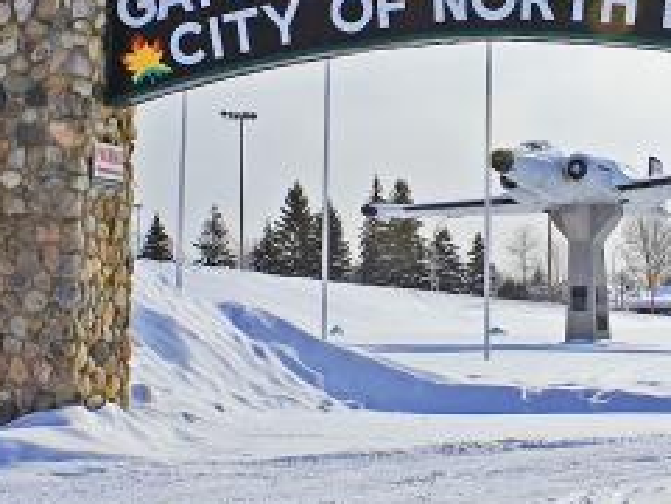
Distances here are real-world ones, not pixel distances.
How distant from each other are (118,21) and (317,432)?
4.29 m

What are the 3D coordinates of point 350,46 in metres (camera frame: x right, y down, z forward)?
(0.14, -1.85, 11.22)

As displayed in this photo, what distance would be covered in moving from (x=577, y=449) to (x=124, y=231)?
4.56 m

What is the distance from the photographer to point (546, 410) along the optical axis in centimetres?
1735

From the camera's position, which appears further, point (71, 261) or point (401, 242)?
point (401, 242)

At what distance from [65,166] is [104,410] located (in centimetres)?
211

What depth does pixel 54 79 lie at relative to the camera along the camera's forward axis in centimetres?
1092

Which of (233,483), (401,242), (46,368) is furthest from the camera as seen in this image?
(401,242)

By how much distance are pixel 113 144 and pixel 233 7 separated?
1.66 meters

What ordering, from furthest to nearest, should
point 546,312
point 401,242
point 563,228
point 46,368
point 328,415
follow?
point 401,242 > point 546,312 > point 563,228 > point 328,415 > point 46,368

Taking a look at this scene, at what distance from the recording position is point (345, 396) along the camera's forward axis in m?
17.8

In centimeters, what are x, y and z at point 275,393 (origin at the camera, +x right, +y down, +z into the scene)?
(-77, 183, 1644)

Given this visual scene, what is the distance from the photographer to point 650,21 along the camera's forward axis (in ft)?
34.3

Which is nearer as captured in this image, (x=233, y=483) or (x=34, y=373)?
(x=233, y=483)

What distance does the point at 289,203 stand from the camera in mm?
70373

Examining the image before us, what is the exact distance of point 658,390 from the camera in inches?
722

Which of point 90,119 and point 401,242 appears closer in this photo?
point 90,119

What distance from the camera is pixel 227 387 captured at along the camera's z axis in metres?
16.0

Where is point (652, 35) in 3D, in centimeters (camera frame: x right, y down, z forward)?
(270, -184, 1047)

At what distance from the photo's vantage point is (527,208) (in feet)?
128

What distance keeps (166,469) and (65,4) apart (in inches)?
172

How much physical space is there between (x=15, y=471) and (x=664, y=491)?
4.32 meters

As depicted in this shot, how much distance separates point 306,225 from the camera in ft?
234
